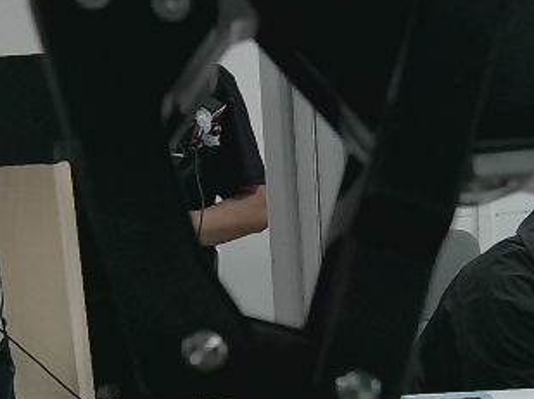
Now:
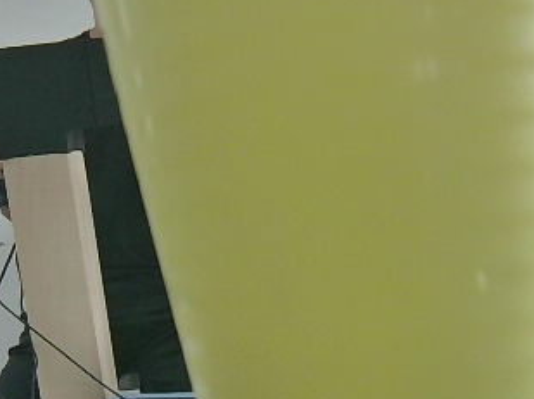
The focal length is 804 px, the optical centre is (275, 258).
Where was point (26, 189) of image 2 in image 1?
[11, 198]
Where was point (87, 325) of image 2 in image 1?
[66, 337]
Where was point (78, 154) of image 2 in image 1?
[65, 165]
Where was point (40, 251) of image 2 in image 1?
[22, 261]
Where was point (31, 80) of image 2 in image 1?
[20, 90]
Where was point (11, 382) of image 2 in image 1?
out of view
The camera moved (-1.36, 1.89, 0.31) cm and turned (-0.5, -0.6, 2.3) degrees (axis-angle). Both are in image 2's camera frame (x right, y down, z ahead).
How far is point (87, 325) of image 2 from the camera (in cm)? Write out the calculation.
In image 1: (66, 337)
Lens distortion: small
Corrected for the turn = (66, 337) rotated by (0.5, 0.6, -2.3) degrees = (78, 338)
Shift in y = 338 - 325 = 13 px
Pixels from centre = 338 - 258 = 80 px
Depth = (focal length × move down - pixels from centre × move ahead) / shift = (804 × 1.89 - 80 × 0.31) / 13 = (1519.56 - 24.8) / 13 = 1494.76 / 13 = 115.0 cm
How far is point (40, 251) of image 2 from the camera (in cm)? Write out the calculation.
In image 1: (22, 261)
Lens distortion: small
Corrected for the turn = (22, 261) rotated by (0.5, 0.6, -2.3) degrees = (31, 264)
Shift in y = 264 - 251 = 13 px
Pixels from centre = 264 - 258 = 6 px
Depth = (focal length × move down - pixels from centre × move ahead) / shift = (804 × 1.89 - 6 × 0.31) / 13 = (1519.56 - 1.86) / 13 = 1517.7 / 13 = 116.7 cm
